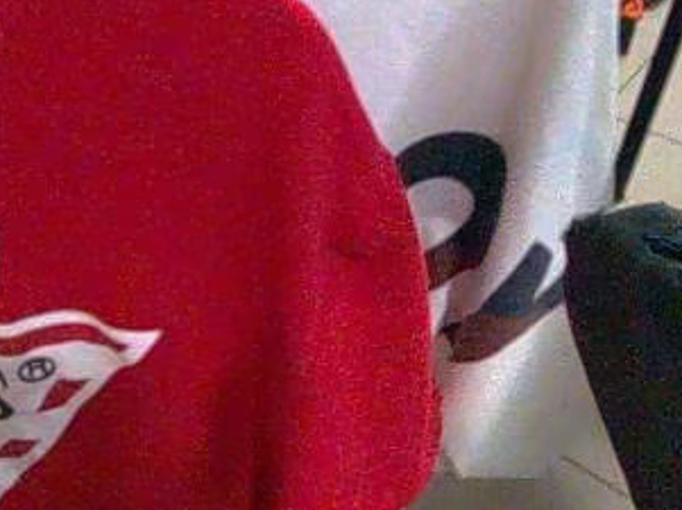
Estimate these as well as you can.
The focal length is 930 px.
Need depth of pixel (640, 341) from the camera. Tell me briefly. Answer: It's 9.3cm away.
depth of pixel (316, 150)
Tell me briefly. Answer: 24.7cm or so.
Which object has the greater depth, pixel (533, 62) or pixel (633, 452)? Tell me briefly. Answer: Pixel (533, 62) is the farther one.
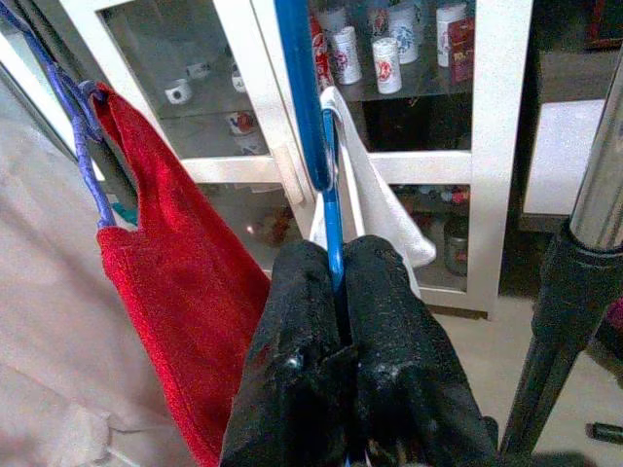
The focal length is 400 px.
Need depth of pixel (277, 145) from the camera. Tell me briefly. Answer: It's 77.3cm away.
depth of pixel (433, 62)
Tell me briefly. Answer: 69.5cm or so.
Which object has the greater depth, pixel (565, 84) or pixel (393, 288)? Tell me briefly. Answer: Pixel (565, 84) is the farther one.
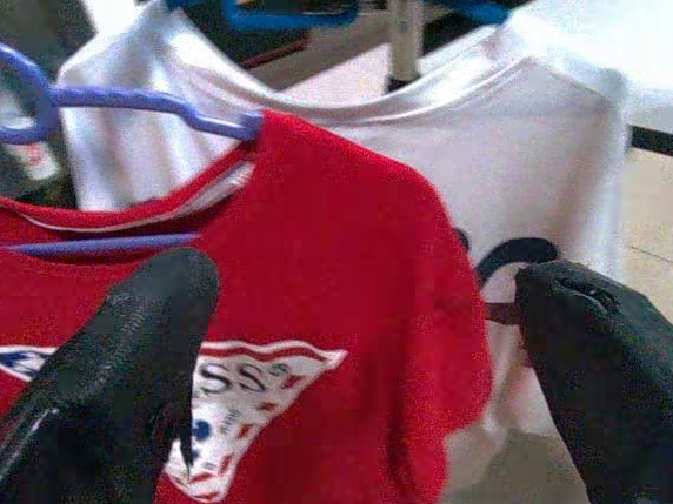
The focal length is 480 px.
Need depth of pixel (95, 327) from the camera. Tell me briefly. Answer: It's 6.8cm away.
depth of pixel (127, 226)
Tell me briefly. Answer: 23.8cm or so.
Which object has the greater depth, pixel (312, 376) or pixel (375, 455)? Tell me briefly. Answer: Pixel (375, 455) is the farther one.
